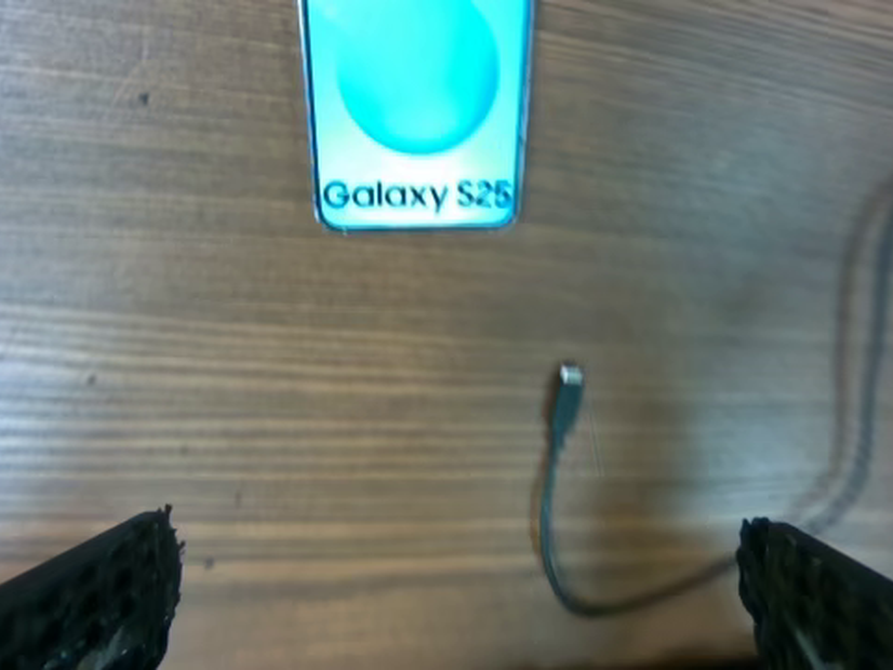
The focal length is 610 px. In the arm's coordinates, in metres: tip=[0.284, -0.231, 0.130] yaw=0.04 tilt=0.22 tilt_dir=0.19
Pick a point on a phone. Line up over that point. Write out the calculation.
Phone: at (415, 62)
Spot straight below the gripper: (387, 271)
Offset right in the picture ≈ 0.011 m
Offset up in the picture ≈ 0.071 m
Picture right, in the arm's axes = (cos(yaw), sin(yaw)) = (cos(0.04), sin(0.04)) = (0.999, 0.040)
Picture up, in the arm's axes = (-sin(yaw), cos(yaw)) = (-0.040, 0.999)
Move = offset right · picture right + offset up · picture up = 0.011 · (0.999, 0.040) + 0.071 · (-0.040, 0.999) = (0.008, 0.071) m
Goal = tip + move = (0.284, -0.231) + (0.008, 0.071) = (0.292, -0.160) m
Length of the move = √(0.008² + 0.071²) = 0.071 m
Lined up before moving (within 0.02 m)? 0.071 ≥ 0.02, so no
